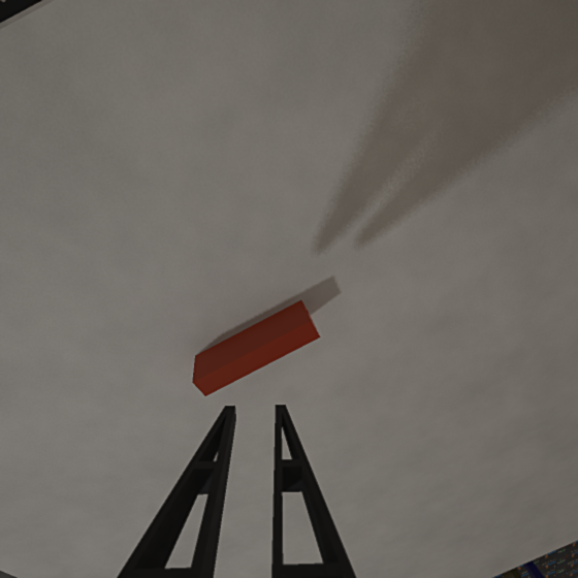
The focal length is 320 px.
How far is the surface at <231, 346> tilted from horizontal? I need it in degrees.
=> 90
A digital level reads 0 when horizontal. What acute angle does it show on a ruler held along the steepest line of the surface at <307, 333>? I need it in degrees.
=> 0
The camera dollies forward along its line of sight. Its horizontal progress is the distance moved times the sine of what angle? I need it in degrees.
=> 29
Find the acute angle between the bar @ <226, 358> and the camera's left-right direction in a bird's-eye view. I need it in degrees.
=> 26
